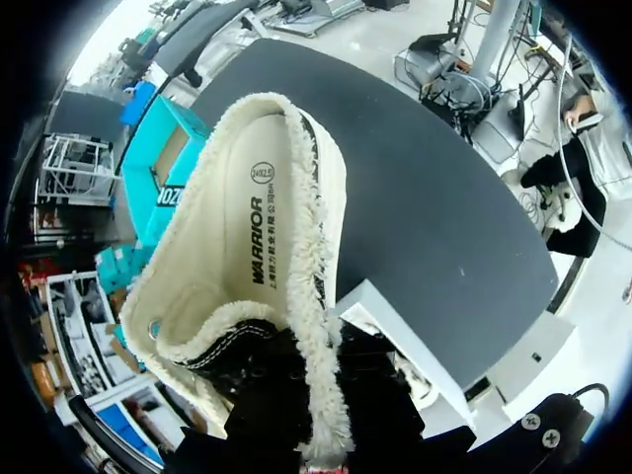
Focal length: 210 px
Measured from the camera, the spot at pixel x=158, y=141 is 20 in away.
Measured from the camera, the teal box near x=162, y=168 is 22 in away.
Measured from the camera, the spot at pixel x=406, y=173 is 14 in away.
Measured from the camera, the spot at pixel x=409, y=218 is 14 in away.
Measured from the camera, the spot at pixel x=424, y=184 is 14 in away.
